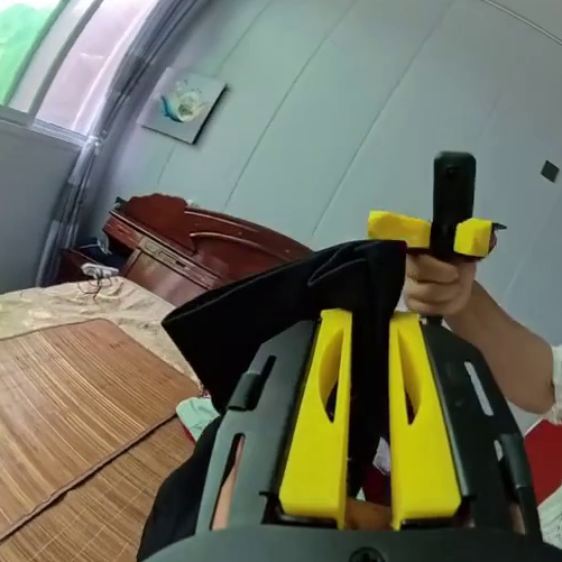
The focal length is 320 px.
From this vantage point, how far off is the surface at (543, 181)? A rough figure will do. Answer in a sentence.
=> It's roughly 5 ft from the lens.
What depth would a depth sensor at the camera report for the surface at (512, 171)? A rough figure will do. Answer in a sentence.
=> The depth is 6 ft.
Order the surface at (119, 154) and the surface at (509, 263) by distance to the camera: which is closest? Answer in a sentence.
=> That would be the surface at (509, 263).
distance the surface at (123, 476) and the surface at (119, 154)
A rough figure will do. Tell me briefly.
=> Roughly 8 ft in a straight line.
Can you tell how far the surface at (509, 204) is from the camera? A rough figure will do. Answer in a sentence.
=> It's 6 ft away.
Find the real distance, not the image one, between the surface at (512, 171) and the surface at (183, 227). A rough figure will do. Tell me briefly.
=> approx 8 ft
